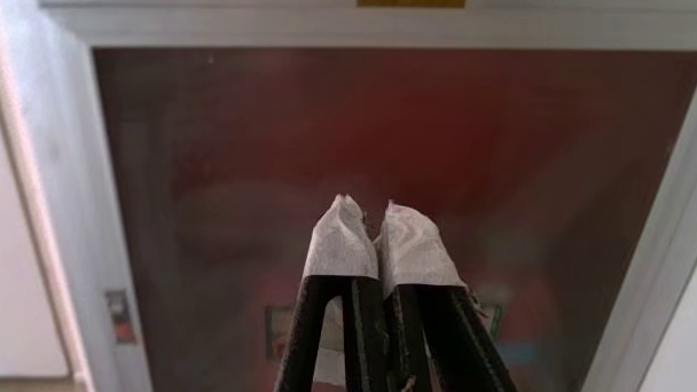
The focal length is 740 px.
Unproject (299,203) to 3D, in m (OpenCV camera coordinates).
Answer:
(-0.051, 0.008, 0.755)

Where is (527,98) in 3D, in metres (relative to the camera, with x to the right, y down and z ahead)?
(0.164, -0.089, 0.694)

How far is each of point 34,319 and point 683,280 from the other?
0.927m

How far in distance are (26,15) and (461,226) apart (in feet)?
1.522

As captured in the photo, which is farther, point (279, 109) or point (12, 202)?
point (12, 202)

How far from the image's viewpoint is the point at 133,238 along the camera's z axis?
0.769 meters

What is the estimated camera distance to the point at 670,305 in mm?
861

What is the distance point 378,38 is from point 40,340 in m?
0.823

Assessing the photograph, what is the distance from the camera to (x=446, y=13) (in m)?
0.637

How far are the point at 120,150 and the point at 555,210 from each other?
44.5 centimetres

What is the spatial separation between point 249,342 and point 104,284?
18.6 cm

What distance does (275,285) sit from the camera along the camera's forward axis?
2.691 ft

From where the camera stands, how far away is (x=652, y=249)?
811 mm

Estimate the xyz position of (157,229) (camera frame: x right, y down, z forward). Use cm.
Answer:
(-20.1, 3.6, 76.4)

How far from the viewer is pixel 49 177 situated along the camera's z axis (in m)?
0.715

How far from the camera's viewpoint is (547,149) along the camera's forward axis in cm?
73.1

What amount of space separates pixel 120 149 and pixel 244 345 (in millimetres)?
299

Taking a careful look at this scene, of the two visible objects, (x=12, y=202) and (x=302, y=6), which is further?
(x=12, y=202)

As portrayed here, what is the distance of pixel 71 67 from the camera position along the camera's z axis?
65.2cm

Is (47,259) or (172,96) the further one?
(47,259)

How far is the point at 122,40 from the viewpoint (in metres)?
0.641
